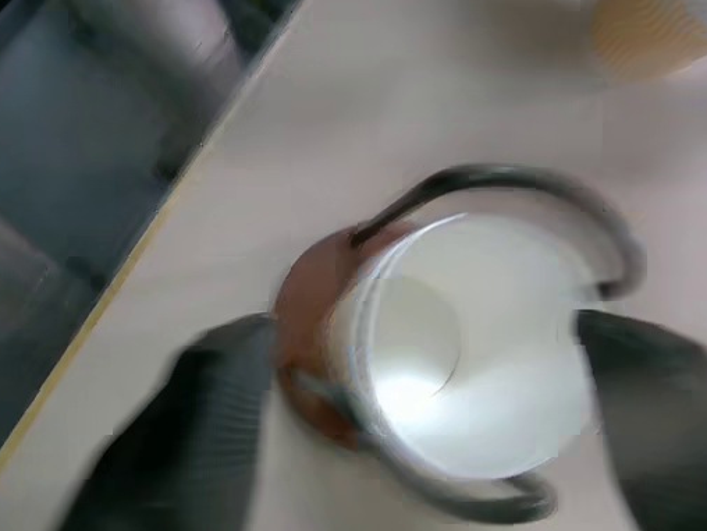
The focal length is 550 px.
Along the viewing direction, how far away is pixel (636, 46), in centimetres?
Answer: The camera is 26.8 cm from pixel (636, 46).
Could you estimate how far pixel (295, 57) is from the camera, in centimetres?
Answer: Somewhere near 26.6 cm.
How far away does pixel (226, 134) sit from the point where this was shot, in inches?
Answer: Estimated at 9.9 in.
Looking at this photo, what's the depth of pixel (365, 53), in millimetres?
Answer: 274 mm from the camera.
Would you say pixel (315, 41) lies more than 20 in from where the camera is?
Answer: no
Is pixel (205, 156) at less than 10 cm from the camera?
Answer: no
